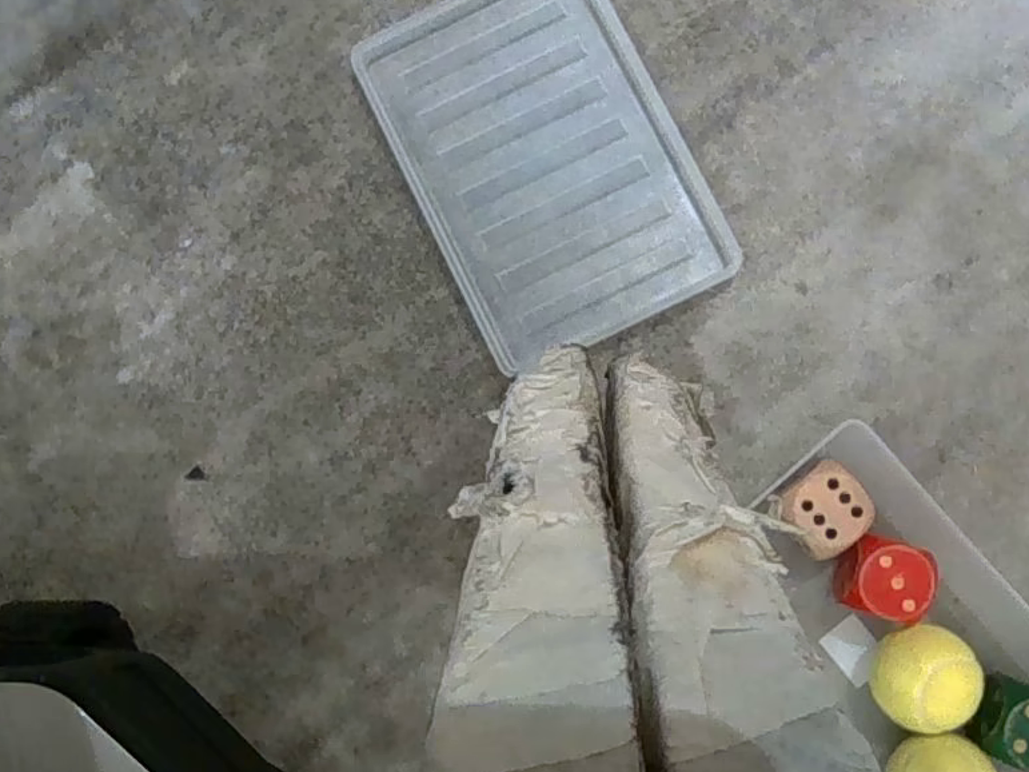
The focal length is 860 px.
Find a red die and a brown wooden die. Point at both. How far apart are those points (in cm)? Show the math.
Red die: pixel (886, 573), depth ≈ 51.6 cm
Brown wooden die: pixel (826, 504), depth ≈ 52.1 cm
Offset in the image plane ≈ 5.4 cm
Depth offset = 52.1 − 51.6 = 0.5 cm
Straight-line distance = √(offset in the image plane² + depth offset²) = √(5.4² + 0.5²) = 5.4 cm
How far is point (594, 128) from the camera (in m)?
0.60
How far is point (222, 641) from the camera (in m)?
0.59
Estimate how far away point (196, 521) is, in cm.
59.6
